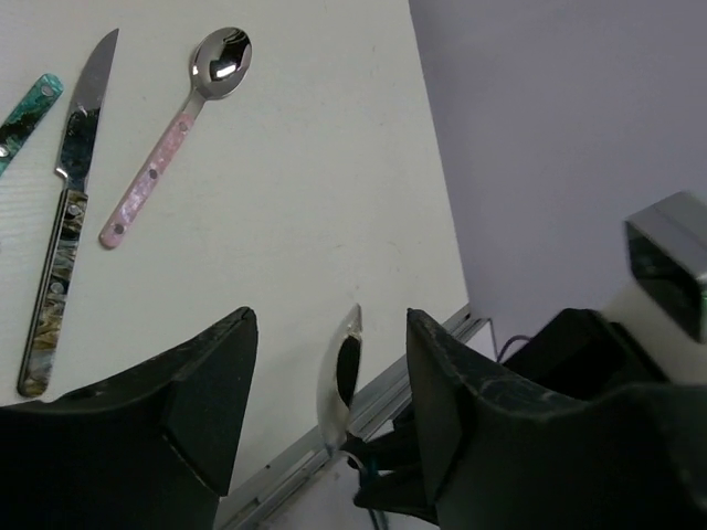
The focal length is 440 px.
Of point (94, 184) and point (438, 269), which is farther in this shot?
point (438, 269)

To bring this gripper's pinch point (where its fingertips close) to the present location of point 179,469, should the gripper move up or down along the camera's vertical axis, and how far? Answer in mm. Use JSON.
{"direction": "down", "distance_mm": 22}

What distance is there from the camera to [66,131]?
25.3 cm

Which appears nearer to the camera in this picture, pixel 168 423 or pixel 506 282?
pixel 168 423

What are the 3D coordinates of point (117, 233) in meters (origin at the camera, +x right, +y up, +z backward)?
(-0.144, 0.023, -0.272)

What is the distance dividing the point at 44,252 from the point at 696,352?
0.313 meters

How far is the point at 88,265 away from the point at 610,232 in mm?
714

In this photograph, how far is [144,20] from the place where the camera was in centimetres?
30.7

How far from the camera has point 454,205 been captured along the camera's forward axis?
0.807m

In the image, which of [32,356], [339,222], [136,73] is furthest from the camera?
[339,222]

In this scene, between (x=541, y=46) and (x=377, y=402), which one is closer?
(x=377, y=402)

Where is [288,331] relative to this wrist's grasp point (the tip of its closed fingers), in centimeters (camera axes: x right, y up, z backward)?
(-4.5, -3.9, -24.0)

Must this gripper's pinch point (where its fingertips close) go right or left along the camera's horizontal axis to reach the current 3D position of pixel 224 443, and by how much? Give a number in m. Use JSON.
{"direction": "left", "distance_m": 0.026}

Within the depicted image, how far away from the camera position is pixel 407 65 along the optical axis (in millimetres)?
677

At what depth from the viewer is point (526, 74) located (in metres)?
0.698

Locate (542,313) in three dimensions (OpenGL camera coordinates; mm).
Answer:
(348, -77, -759)

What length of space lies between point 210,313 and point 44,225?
12.2 cm

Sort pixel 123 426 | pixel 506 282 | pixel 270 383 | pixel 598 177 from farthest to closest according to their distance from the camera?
1. pixel 506 282
2. pixel 598 177
3. pixel 270 383
4. pixel 123 426

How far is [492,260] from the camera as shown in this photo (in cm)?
79.0

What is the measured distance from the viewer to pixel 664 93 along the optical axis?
1.997 ft

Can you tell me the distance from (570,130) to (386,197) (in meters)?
0.346

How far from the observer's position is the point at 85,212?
0.258 meters

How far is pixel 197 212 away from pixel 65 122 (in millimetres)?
100

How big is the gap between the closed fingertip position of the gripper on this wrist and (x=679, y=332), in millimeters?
138

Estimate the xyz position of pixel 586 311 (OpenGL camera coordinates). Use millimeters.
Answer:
(105, -19, -187)

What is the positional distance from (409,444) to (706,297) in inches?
4.94

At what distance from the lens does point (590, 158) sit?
674 mm
